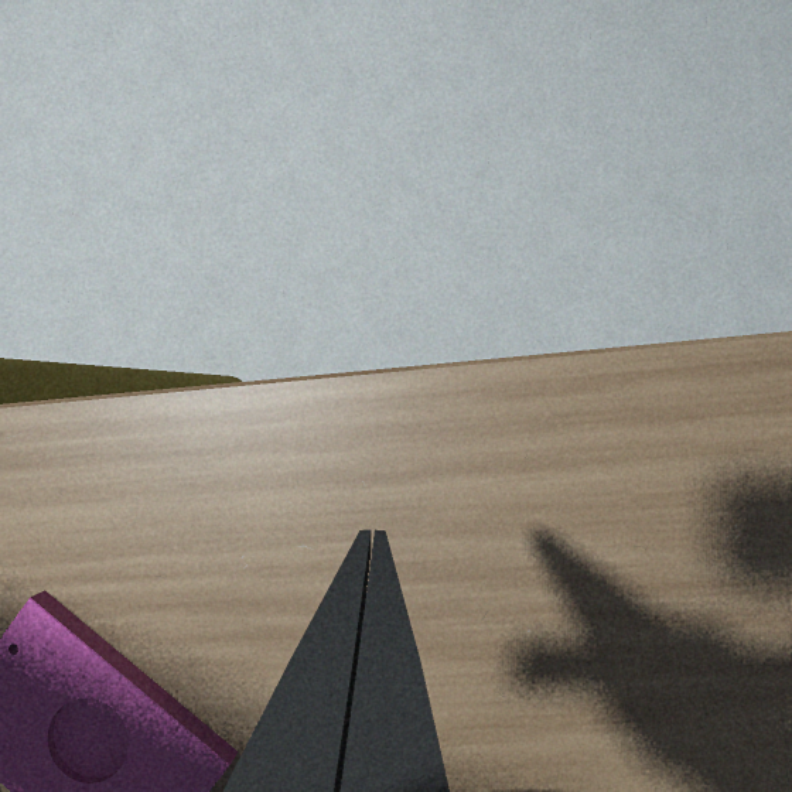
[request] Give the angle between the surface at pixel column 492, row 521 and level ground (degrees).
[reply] 0°
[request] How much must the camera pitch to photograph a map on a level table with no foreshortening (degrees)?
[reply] 6°
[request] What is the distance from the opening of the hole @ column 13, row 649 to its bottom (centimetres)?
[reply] 0.4 centimetres
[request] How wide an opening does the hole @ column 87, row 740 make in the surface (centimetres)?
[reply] 3.9 centimetres
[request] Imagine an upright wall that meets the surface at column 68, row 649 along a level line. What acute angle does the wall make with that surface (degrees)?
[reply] 90°
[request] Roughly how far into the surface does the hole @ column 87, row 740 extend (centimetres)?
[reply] 0.4 centimetres
